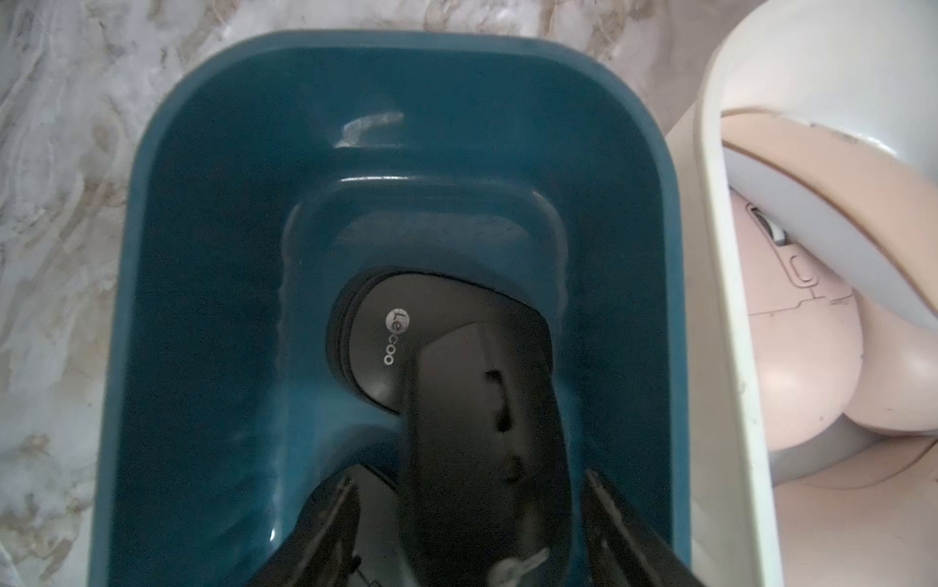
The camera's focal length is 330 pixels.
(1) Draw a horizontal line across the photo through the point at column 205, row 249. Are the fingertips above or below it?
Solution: Below
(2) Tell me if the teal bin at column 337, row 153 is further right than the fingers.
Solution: No
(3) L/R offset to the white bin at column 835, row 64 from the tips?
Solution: Right by 13.6 cm
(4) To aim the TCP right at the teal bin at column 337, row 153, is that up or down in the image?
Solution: Up
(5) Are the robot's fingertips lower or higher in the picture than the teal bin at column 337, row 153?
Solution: Lower
